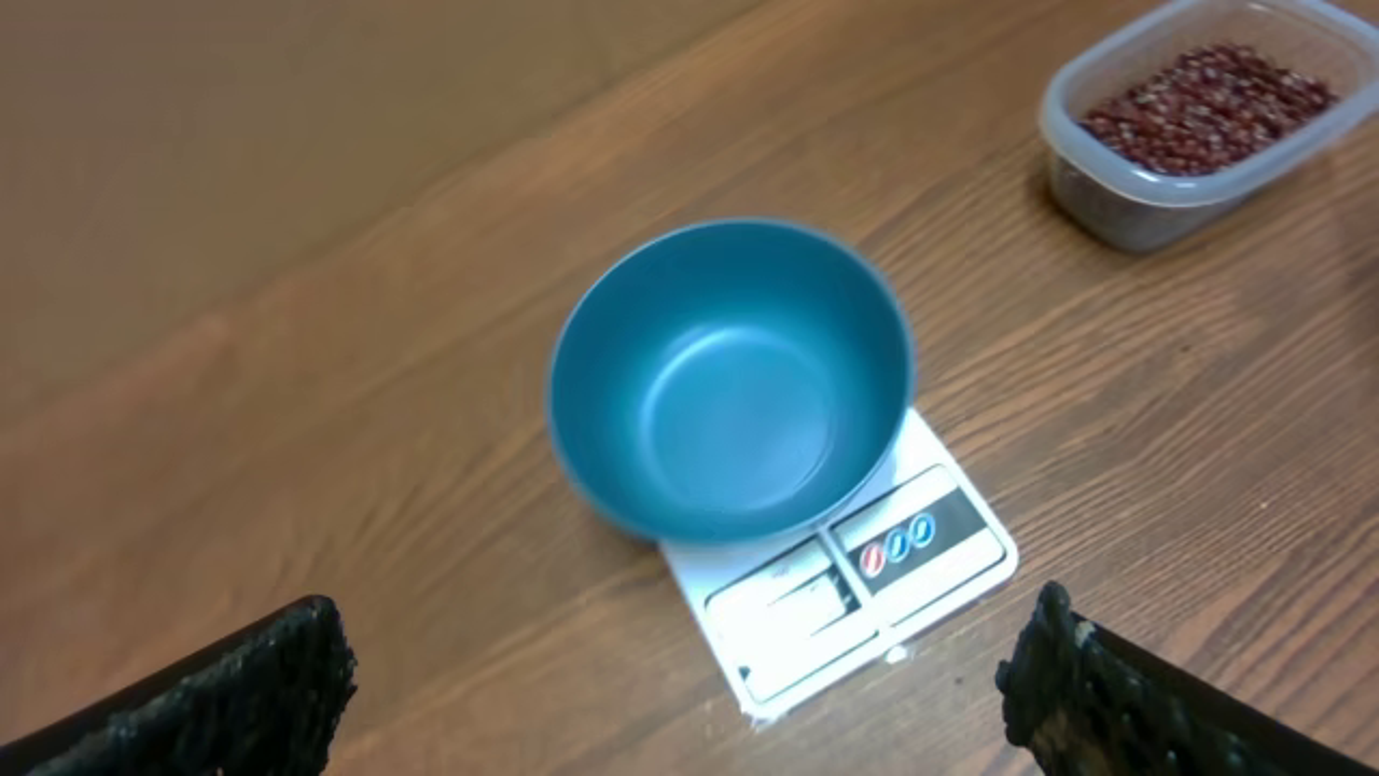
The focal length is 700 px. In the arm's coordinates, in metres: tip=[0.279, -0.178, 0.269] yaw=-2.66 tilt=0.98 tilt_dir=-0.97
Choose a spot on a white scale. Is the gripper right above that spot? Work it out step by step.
White scale: pixel (811, 600)
Going straight down, the gripper lands at: (793, 743)
Error right in the picture: about 0.013 m
Error up in the picture: about 0.062 m
Picture right, in the arm's axes = (cos(yaw), sin(yaw)) = (cos(-2.66), sin(-2.66)) = (-0.886, -0.463)
Picture up, in the arm's axes = (-sin(yaw), cos(yaw)) = (0.463, -0.886)
Move = error right * picture right + error up * picture up = 0.013 * (-0.886, -0.463) + 0.062 * (0.463, -0.886) = (0.017, -0.061) m
New position = tip + move = (0.279, -0.178) + (0.017, -0.061) = (0.296, -0.239) m
Length of the move = sqrt(0.017^2 + (-0.061)^2) = 0.063 m
Lined up (within 0.02 m)? 0.063 >= 0.02, so no
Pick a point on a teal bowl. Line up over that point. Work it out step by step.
Teal bowl: pixel (729, 397)
Going straight down, the gripper lands at: (793, 743)
Error right in the picture: about -0.022 m
Error up in the picture: about 0.166 m
Picture right, in the arm's axes = (cos(yaw), sin(yaw)) = (cos(-2.66), sin(-2.66)) = (-0.886, -0.463)
Picture up, in the arm's axes = (-sin(yaw), cos(yaw)) = (0.463, -0.886)
Move = error right * picture right + error up * picture up = -0.022 * (-0.886, -0.463) + 0.166 * (0.463, -0.886) = (0.096, -0.137) m
New position = tip + move = (0.279, -0.178) + (0.096, -0.137) = (0.375, -0.315) m
Length of the move = sqrt(0.096^2 + (-0.137)^2) = 0.167 m
Lined up to begin with (within 0.02 m)? 0.167 >= 0.02, so no
